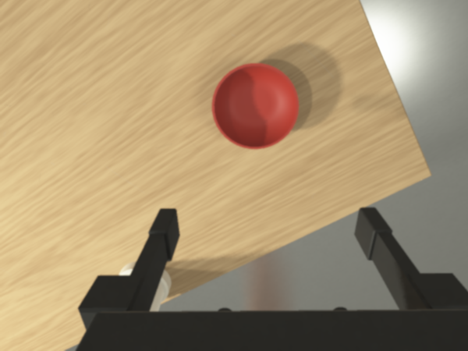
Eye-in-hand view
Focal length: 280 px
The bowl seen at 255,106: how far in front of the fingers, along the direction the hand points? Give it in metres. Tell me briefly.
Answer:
The axial distance from the jaws to the bowl seen at 255,106 is 0.237 metres.
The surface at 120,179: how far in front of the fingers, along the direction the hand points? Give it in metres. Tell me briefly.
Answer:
The axial distance from the jaws to the surface at 120,179 is 0.245 metres.
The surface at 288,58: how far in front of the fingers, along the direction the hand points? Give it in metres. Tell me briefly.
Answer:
The axial distance from the jaws to the surface at 288,58 is 0.241 metres.
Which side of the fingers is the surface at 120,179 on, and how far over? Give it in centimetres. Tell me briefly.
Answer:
The lateral offset of the surface at 120,179 from the gripper fingertips is 19.6 centimetres left.
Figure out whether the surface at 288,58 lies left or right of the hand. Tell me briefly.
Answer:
To line up with the surface at 288,58, the gripper must shift right.
